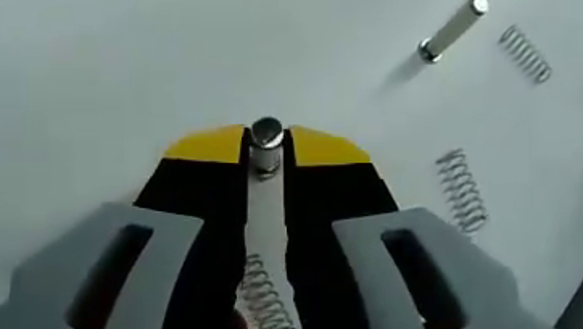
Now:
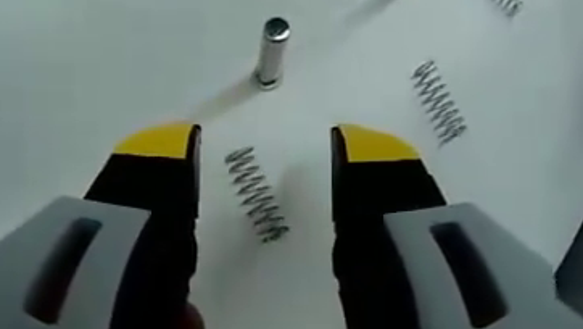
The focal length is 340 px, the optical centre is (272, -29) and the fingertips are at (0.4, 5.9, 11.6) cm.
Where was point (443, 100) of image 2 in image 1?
[466, 189]
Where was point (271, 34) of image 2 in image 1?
[261, 140]
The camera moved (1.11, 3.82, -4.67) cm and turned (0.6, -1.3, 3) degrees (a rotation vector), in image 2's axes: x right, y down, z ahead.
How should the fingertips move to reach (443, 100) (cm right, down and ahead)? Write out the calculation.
Same point in image 1: (466, 189)
Lens distortion: too large to triangulate
Depth ≈ 18.7 cm
Right of the camera ≈ 11.0 cm
Down from the camera ≈ 8.3 cm
Offset = (right, down, depth) − fingertips = (11.0, 8.3, 18.7) − (0.4, 5.9, 11.6) = (10.6, 2.4, 7.1) cm
Between the fingers? no
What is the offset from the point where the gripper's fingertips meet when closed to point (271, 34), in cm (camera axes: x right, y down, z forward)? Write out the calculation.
Same point in image 1: (261, 140)
Lens distortion: too large to triangulate
Depth ≈ 14.6 cm
Right of the camera = (x − centre x) × depth ÷ focal length = (271 − 272) × 14.6 ÷ 340 = 0.0 cm
Down from the camera = (y − centre y) × depth ÷ focal length = (34 − (-29)) × 14.6 ÷ 340 = 2.7 cm
Offset = (right, down, depth) − fingertips = (0.0, 2.7, 14.6) − (0.4, 5.9, 11.6) = (-0.4, -3.2, 3.0) cm
Between the fingers? no
